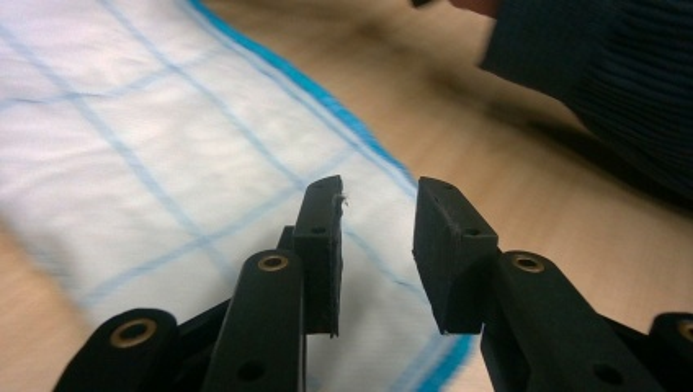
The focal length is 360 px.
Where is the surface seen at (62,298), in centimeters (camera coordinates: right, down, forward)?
(-9.6, 3.4, 11.9)

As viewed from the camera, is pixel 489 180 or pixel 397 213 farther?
pixel 489 180

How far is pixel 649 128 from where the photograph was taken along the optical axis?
6.43 inches

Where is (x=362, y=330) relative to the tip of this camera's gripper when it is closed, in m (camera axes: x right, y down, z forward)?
(-0.004, 0.047, 0.017)

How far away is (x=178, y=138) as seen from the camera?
0.539ft

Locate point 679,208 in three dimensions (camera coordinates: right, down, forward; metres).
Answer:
(0.181, 0.006, 0.192)

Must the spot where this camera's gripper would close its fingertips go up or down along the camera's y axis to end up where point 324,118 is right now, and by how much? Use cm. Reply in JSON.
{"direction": "up", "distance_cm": 4.3}

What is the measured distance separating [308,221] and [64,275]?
0.102 metres

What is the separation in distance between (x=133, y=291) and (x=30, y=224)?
49mm

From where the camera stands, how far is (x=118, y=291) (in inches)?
4.83

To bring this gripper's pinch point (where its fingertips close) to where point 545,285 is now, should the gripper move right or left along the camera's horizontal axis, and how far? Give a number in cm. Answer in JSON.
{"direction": "right", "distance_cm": 2.6}

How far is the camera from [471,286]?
7.6cm

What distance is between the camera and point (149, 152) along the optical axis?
157 millimetres

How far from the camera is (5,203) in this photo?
13.3cm

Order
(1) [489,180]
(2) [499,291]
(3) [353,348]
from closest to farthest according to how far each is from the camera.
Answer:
1. (2) [499,291]
2. (3) [353,348]
3. (1) [489,180]

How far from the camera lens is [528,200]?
0.585 ft

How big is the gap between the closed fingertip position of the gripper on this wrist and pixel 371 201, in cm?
5.0

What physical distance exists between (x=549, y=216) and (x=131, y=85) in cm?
21.9

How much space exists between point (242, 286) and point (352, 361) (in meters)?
0.075

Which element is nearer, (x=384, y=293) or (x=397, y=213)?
(x=384, y=293)

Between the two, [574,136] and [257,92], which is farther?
[574,136]

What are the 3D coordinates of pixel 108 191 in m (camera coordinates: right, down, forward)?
(-0.097, -0.002, 0.143)

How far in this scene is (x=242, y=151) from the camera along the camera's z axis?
0.166 metres

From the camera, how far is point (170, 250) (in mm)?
134

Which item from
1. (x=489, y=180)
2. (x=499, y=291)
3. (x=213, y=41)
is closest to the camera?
(x=499, y=291)

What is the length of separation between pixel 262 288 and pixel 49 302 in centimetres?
10.2

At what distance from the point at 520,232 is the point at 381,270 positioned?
0.236 ft
